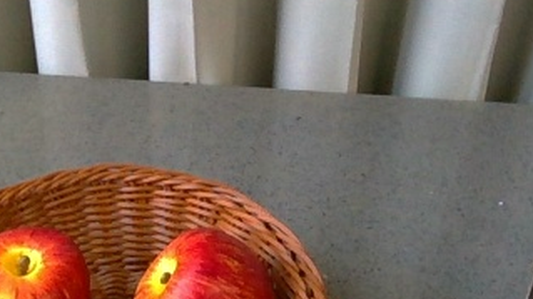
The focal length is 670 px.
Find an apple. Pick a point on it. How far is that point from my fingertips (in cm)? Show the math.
Where the fingertips would meet: at (249, 284), depth ≈ 10.2 cm
Apple: at (204, 293), depth ≈ 32.3 cm
Forward = object depth - fingertip depth = 32.3 - 10.2 = 22.1 cm
Right of the fingertips ≈ -0.2 cm
Down from the fingertips ≈ 5.1 cm
Distance = √(forward² + right² + down²) = √(22.1² + (-0.2)² + 5.1²) = 22.7 cm
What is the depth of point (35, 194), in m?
0.420
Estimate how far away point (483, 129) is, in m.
0.633
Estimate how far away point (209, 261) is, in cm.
33.2
